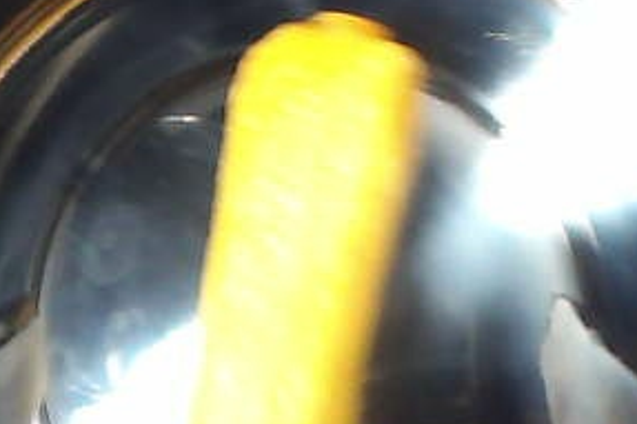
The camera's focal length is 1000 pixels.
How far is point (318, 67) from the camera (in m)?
0.20
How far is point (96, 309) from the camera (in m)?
0.25
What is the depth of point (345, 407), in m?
0.20
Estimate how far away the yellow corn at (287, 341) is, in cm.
20.3
